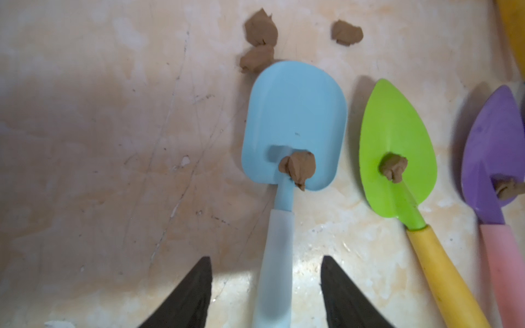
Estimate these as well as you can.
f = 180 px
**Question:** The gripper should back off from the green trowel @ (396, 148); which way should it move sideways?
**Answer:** left

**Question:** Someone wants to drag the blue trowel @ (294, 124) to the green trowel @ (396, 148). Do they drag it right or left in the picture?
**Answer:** right

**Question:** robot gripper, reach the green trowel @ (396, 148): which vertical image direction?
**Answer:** up

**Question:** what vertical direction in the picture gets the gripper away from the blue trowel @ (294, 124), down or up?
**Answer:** down

